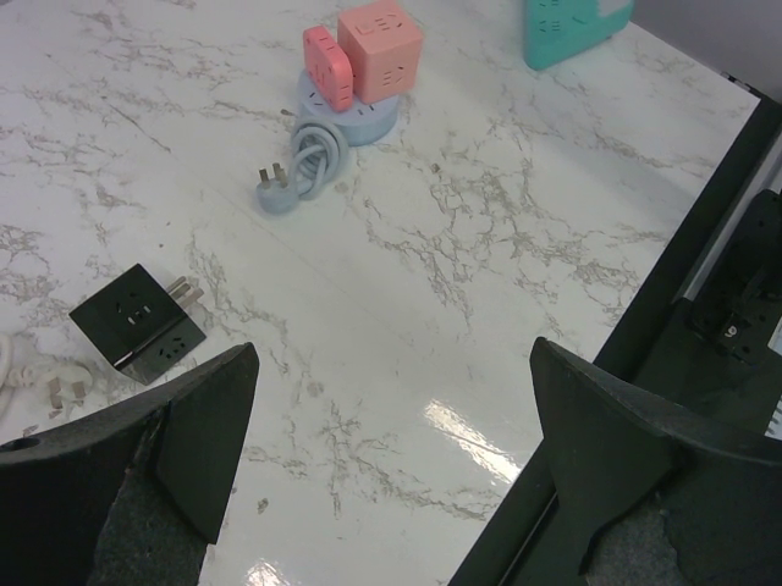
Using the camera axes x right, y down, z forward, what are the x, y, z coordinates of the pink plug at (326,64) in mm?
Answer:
(-62, -200, 414)
